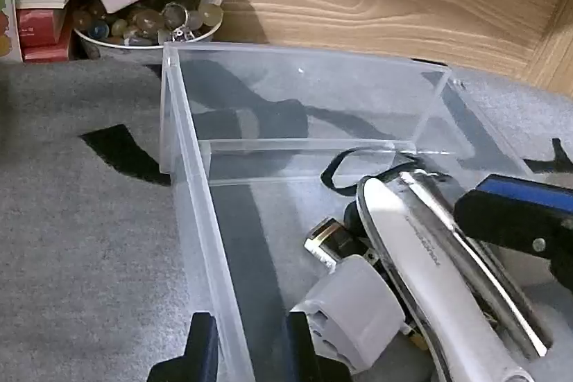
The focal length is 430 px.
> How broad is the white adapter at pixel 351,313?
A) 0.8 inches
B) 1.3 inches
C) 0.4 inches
B
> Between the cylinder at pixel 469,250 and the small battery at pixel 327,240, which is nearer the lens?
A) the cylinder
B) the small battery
A
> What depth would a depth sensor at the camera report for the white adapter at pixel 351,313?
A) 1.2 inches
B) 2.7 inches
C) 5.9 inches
C
